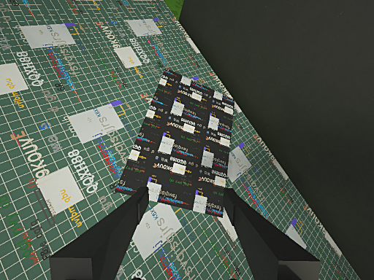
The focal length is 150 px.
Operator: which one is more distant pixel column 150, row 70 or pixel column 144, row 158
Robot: pixel column 150, row 70
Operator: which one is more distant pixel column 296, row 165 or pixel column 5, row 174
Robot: pixel column 296, row 165
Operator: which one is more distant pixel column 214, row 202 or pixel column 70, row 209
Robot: pixel column 214, row 202
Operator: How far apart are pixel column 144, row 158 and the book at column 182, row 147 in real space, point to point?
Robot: 6.4 cm
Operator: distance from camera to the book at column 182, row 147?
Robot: 24.8 cm
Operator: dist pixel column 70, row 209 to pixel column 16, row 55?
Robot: 24.1 cm
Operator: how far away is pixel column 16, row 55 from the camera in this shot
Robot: 22.0 cm
